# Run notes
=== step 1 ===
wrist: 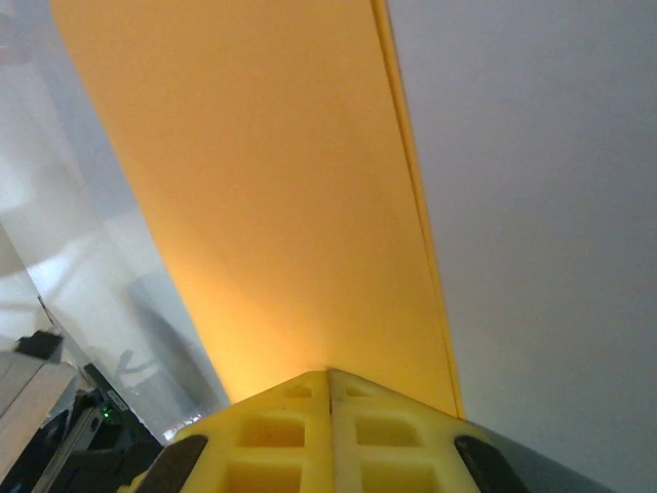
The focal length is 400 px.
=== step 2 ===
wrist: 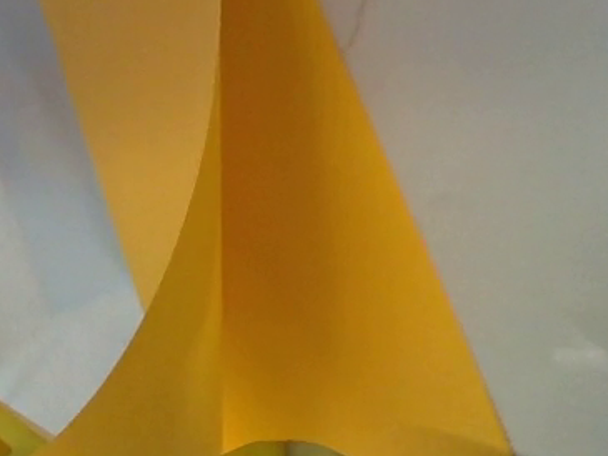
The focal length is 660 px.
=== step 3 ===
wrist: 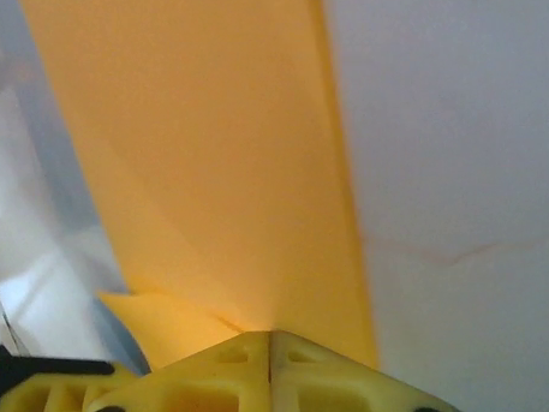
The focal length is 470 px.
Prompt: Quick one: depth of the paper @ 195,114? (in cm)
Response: 8.6

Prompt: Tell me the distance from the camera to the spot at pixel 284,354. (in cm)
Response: 8.1

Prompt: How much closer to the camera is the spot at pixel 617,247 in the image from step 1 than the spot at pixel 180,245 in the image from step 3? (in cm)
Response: 7.1

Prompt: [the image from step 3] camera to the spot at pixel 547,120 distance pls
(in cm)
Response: 4.3

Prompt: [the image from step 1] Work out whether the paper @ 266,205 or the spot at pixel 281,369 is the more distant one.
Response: spot at pixel 281,369

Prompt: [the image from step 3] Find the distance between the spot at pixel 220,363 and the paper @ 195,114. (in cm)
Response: 4.4

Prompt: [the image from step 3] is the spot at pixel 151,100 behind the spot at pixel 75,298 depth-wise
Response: No

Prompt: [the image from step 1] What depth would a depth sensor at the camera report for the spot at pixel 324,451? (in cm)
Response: 6.0

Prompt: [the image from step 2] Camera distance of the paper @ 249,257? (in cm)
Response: 14.6

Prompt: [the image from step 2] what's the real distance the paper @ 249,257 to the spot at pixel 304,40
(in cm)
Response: 5.1

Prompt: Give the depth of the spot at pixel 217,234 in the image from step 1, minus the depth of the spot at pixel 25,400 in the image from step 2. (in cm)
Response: -32.5

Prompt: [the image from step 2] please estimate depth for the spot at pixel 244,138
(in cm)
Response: 13.7

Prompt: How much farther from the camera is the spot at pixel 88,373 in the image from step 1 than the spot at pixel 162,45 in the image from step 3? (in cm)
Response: 39.7

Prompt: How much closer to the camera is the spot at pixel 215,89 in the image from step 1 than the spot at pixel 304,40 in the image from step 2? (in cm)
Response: 4.0

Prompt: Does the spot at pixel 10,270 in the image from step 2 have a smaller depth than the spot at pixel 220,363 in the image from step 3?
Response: No

